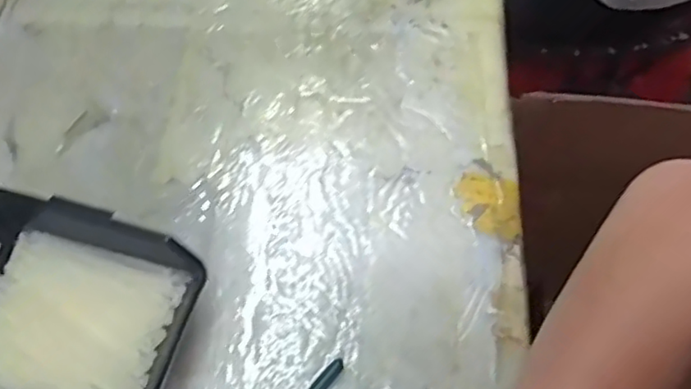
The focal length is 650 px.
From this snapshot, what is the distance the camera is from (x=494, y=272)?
0.422 m

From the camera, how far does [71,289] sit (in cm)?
37.6

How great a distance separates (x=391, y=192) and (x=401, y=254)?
4.6cm

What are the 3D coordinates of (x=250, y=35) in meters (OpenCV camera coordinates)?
(-0.075, -0.125, 0.503)

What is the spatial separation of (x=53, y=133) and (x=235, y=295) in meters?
0.184

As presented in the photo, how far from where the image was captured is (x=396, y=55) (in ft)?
1.637

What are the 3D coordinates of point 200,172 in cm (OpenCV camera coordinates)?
(-10.2, -1.5, 45.2)

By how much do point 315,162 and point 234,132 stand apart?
0.064 metres

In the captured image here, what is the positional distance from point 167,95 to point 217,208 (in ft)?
0.339

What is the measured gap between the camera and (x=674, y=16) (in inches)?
34.17

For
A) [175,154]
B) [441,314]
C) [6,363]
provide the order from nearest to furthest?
[6,363] → [441,314] → [175,154]

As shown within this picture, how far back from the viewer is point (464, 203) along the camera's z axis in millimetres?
443

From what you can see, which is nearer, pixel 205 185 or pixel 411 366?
pixel 411 366

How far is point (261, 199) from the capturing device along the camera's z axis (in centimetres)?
44.3

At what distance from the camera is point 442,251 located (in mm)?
431

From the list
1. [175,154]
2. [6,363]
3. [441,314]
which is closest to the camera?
[6,363]

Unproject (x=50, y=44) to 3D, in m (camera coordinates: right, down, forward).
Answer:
(-0.234, -0.118, 0.501)

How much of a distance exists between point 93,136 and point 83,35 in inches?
3.98

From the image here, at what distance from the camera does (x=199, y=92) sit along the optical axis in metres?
0.482

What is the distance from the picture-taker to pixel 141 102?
475 mm

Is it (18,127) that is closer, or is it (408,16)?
(18,127)

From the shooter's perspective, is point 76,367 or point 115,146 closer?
point 76,367

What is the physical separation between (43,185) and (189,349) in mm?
156
